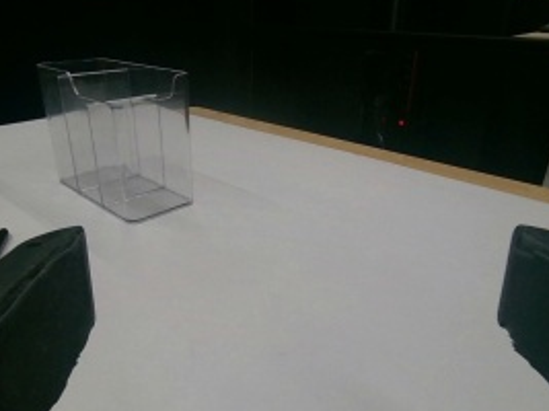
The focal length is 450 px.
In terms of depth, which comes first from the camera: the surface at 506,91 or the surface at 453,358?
surface at 453,358
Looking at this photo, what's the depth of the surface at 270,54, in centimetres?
136.3
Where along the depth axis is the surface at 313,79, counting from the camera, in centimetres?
153.2
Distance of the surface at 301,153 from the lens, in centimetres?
48.6
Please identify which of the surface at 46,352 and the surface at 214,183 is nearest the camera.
surface at 46,352
